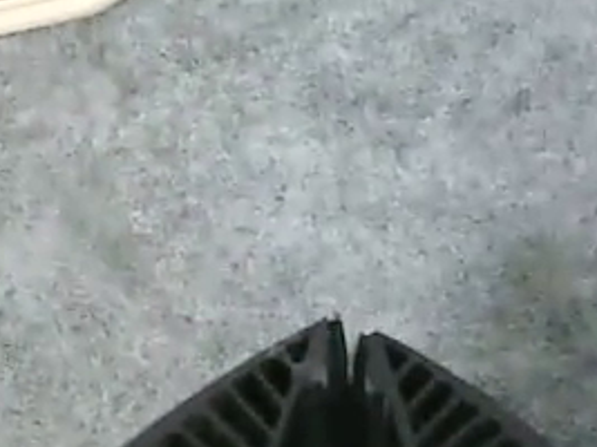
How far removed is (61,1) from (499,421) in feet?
0.466

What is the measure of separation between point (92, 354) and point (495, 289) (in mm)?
73

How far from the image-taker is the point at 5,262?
200 millimetres

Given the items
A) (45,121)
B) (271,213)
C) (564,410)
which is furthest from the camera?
(45,121)

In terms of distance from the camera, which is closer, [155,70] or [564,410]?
[564,410]

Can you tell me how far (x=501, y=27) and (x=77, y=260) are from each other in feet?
0.297

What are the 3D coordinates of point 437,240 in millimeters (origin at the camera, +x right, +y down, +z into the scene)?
(24, 3, 175)

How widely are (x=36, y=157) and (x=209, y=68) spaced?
3.8cm

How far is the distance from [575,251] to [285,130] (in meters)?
0.060

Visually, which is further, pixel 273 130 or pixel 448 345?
pixel 273 130

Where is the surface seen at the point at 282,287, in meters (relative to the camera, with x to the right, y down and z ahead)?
(-0.003, 0.011, 0.181)

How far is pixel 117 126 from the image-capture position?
7.97 inches

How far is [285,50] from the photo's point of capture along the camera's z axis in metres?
0.197

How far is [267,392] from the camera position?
121mm

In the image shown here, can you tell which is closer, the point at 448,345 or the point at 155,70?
the point at 448,345

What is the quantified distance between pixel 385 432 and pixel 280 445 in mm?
14

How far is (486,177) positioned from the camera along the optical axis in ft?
0.576

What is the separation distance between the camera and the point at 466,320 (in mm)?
168

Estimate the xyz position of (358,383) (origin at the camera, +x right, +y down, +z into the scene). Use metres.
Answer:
(0.008, 0.020, 0.130)

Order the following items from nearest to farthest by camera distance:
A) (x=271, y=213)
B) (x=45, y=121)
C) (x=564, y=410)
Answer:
(x=564, y=410)
(x=271, y=213)
(x=45, y=121)

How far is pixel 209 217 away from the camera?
0.190 m

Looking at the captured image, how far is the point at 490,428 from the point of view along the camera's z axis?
0.110 metres

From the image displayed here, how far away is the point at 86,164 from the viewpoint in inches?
7.93
